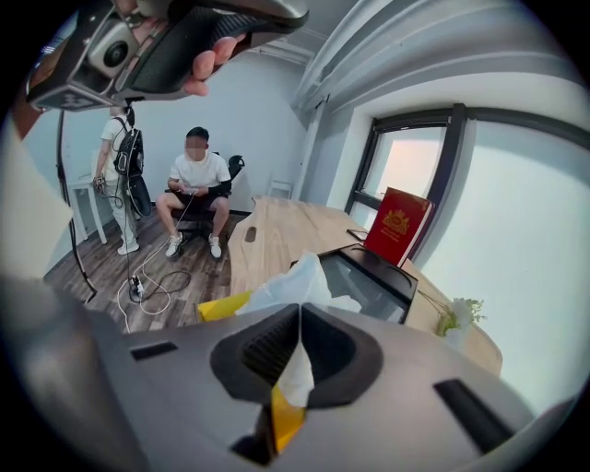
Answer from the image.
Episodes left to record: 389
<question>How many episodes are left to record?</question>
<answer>389 episodes</answer>
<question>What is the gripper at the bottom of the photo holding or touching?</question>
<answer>It appears to be touching something thin and white, like a tissue, with a yellow part.</answer>
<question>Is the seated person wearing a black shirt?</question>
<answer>No, the seated person's shirt is white.</answer>
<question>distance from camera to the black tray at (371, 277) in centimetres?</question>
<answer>27</answer>
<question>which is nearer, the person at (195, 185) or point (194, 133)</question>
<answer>point (194, 133)</answer>
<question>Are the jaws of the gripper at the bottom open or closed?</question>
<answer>Closed, or nearly so</answer>
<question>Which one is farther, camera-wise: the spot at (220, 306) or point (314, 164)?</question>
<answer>point (314, 164)</answer>
